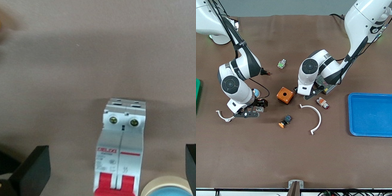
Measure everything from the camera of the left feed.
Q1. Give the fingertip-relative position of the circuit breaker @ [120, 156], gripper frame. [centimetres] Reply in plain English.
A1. Should be 0.1 cm to the right, 1.2 cm down and 1.1 cm forward.

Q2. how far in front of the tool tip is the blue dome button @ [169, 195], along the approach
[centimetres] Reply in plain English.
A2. Roughly 5.2 cm ahead of the tips.

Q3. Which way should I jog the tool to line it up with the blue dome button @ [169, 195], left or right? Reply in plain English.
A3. From what I can see, right.

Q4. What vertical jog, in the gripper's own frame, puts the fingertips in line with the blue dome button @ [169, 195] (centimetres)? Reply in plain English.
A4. Should be 7.5 cm down.

